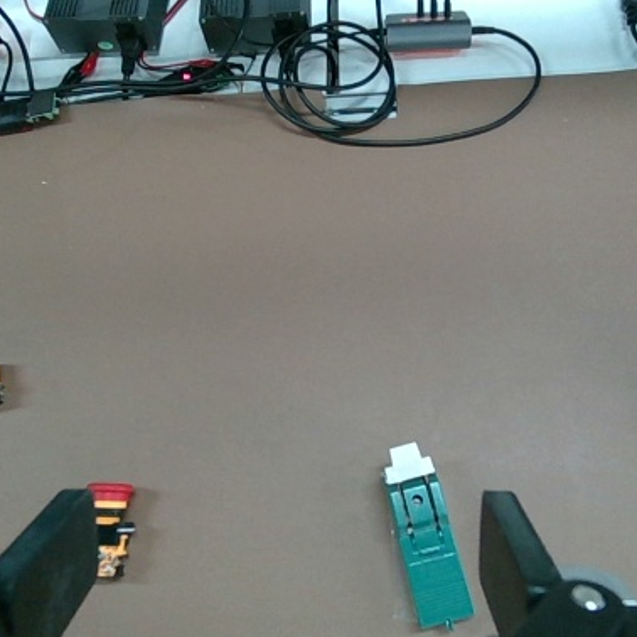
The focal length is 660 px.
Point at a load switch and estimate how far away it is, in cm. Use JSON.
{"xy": [425, 551], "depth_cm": 50.4}
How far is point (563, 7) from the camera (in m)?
0.765
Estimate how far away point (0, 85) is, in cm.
75.5
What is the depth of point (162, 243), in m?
0.666
